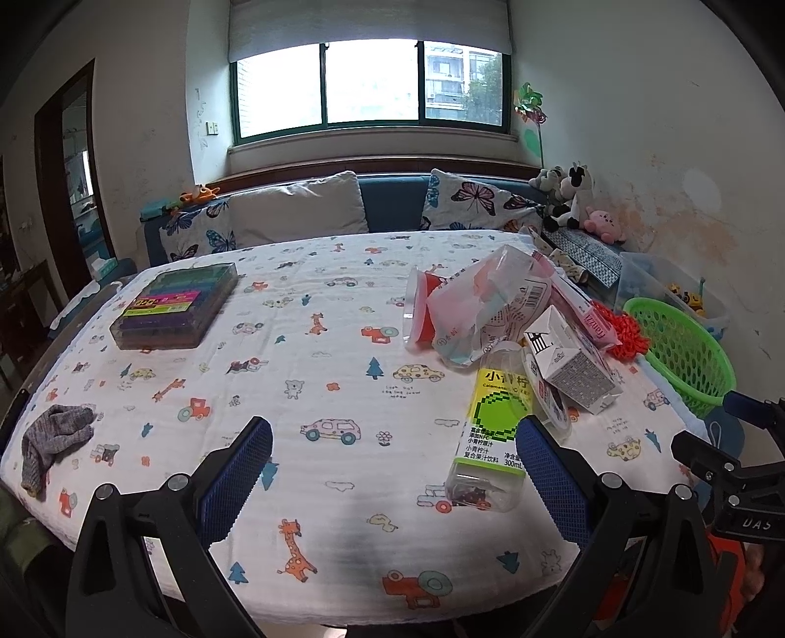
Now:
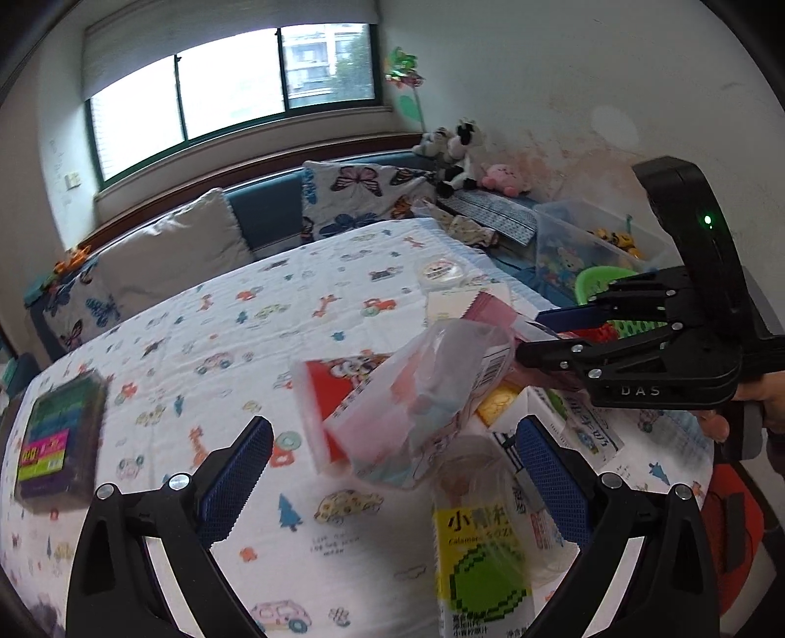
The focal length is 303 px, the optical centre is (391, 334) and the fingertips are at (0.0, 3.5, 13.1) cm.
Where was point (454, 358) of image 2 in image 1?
[510, 266]
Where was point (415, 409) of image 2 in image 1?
[484, 297]
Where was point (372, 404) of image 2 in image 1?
[461, 287]
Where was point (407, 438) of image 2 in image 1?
[474, 323]
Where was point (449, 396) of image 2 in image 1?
[505, 289]
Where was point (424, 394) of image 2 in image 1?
[491, 285]
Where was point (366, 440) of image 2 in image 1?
[450, 314]
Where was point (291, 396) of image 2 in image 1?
[398, 309]
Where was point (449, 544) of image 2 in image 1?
[482, 386]
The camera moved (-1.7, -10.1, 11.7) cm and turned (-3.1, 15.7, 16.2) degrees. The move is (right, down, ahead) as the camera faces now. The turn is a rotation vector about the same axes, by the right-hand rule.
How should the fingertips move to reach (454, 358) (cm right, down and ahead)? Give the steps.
Same point in image 1: (510, 266)
Lens distortion: too large to triangulate
Depth by eye ≈ 14.4 cm
Right of the camera = (x − centre x) × depth ÷ focal length = (454 − 391) × 14.4 ÷ 303 = 3.0 cm
Down from the camera = (y − centre y) × depth ÷ focal length = (358 − 334) × 14.4 ÷ 303 = 1.1 cm
From the fingertips = (right, down, depth) − fingertips = (3.0, 1.1, 14.4) − (0.0, 3.5, 13.1) = (3.0, -2.4, 1.3) cm
Between the fingers? no
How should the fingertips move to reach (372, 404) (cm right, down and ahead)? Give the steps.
Same point in image 1: (461, 287)
Lens distortion: small
Corrected for the turn = (461, 287) rotated by (3.1, -15.7, -16.2) degrees = (360, 265)
Shift in y = 265 − 404 = -139 px
Pixels from centre = 265 − 334 = -69 px
Depth = (focal length × move down − pixels from centre × move ahead) ÷ shift = (303 × (-10.1) − (-69) × 11.7) ÷ (-139) = (-3060.3 − (-807.3)) ÷ (-139) = -2253 ÷ (-139) = 16.2 cm
Right of the camera = (x − centre x) × depth ÷ focal length = (372 − 391) × 16.2 ÷ 303 = -1.0 cm
Down from the camera = (y − centre y) × depth ÷ focal length = (404 − 334) × 16.2 ÷ 303 = 3.7 cm
From the fingertips = (right, down, depth) − fingertips = (-1.0, 3.7, 16.2) − (0.0, 3.5, 13.1) = (-1.0, 0.2, 3.1) cm
Between the fingers? no
